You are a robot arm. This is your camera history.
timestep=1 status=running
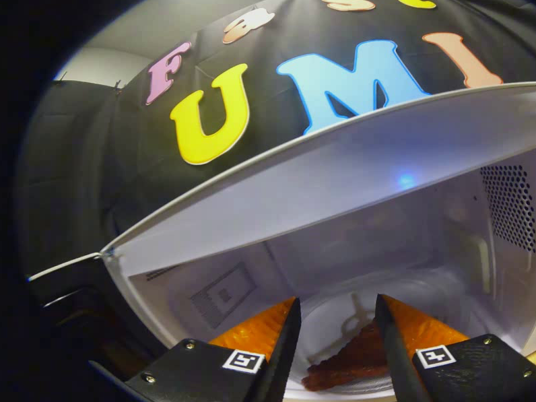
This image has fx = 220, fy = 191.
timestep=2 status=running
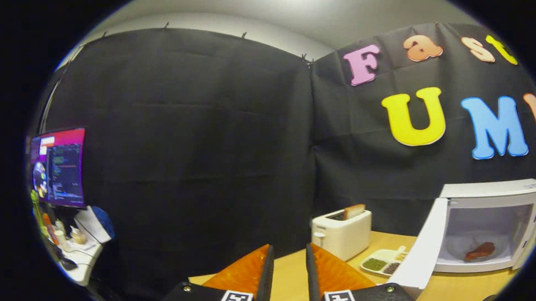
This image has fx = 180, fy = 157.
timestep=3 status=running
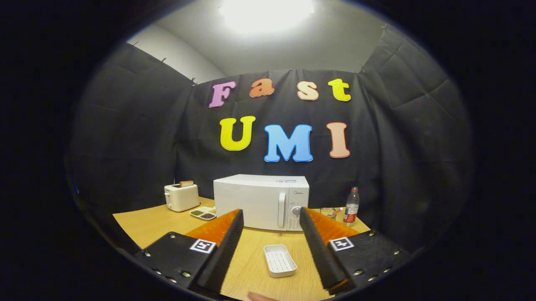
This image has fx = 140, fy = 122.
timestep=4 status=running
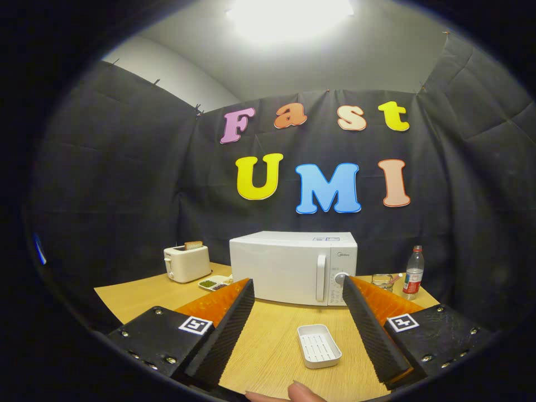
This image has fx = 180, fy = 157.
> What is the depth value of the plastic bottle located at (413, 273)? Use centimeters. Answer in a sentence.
In this image, the depth of the plastic bottle located at (413, 273) is roughly 38.3 cm.
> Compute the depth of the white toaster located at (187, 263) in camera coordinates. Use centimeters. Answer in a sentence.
Along the camera's viewing axis, the white toaster located at (187, 263) is 69.6 cm out.
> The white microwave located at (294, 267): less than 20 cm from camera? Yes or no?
No
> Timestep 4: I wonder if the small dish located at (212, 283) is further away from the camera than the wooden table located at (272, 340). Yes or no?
Yes
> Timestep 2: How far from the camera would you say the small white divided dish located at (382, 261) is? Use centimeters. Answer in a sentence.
From the lens, the small white divided dish located at (382, 261) is about 34.5 cm away.
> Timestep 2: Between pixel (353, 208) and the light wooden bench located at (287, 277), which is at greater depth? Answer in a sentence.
Between the light wooden bench located at (287, 277) and pixel (353, 208), the one that lies farther from the camera is pixel (353, 208).
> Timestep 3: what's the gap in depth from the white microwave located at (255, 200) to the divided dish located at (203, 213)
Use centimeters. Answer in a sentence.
The offset in depth of the divided dish located at (203, 213) relative to the white microwave located at (255, 200) is 10.7 cm.
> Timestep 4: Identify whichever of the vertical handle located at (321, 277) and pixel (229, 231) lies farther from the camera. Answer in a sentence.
Depth comparison of the vertical handle located at (321, 277) and pixel (229, 231): the farther is pixel (229, 231).
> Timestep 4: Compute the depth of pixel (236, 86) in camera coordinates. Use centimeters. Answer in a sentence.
Seen from the camera, pixel (236, 86) lies at a depth of 242.4 cm.
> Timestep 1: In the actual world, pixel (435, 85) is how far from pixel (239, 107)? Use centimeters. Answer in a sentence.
The actual distance between pixel (435, 85) and pixel (239, 107) is close to 50.9 cm.
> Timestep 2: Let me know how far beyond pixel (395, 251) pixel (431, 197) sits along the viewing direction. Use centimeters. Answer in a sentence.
From the camera, pixel (431, 197) is more distant than pixel (395, 251) by 10.1 cm.
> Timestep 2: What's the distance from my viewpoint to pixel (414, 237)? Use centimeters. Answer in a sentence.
Pixel (414, 237) lies at roughly 45.8 cm from the camera.
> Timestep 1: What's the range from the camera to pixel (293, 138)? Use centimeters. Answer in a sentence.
Pixel (293, 138) is at a depth of 49.0 cm.
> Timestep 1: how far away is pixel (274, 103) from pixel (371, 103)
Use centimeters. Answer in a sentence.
Measured in 3D, the distance from pixel (371, 103) to pixel (274, 103) is 23.6 cm.
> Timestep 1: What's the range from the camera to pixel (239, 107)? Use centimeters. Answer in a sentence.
The distance between the camera and pixel (239, 107) comes out to 55.6 cm.
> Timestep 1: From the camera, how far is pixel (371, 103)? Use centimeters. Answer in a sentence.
Relative to the camera, pixel (371, 103) sits at a depth of 41.2 cm.
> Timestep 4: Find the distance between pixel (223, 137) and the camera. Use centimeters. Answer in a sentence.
Looking through the camera, pixel (223, 137) is about 125.1 cm away.
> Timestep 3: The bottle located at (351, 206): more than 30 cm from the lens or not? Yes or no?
Yes
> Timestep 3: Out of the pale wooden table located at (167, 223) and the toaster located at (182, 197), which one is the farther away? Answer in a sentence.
For the pale wooden table located at (167, 223) versus the toaster located at (182, 197), the deeper object is the toaster.
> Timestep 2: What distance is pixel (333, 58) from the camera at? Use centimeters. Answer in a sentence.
The z-distance from the camera to pixel (333, 58) is 109.4 cm.
